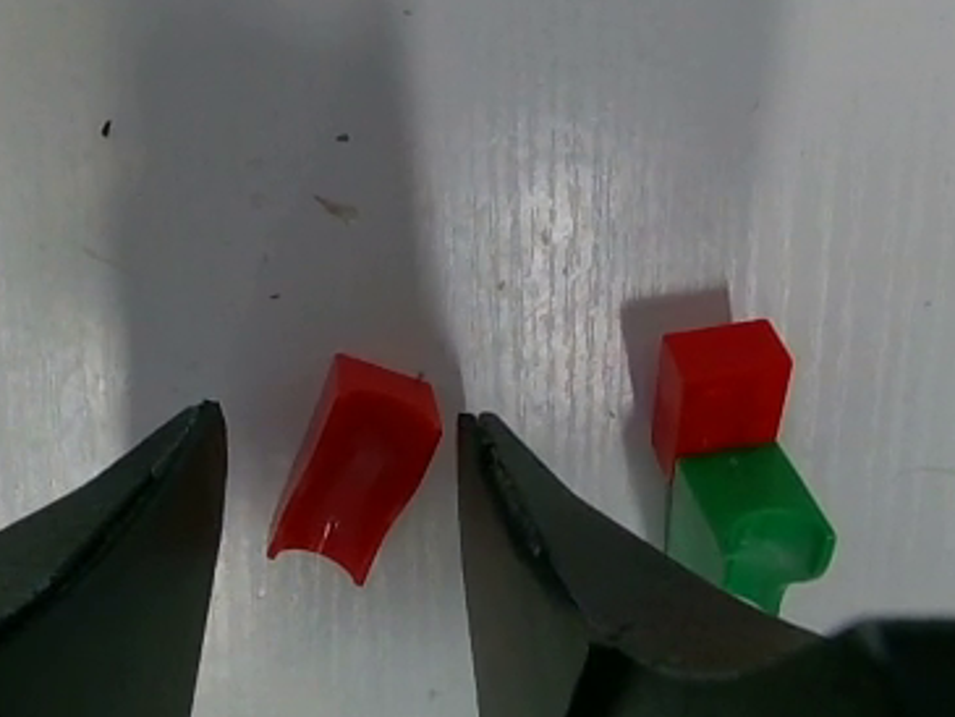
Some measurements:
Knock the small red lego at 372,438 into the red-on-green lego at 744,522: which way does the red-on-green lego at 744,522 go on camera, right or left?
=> Right
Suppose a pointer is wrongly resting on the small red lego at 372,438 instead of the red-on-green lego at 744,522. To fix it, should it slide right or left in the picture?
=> Right
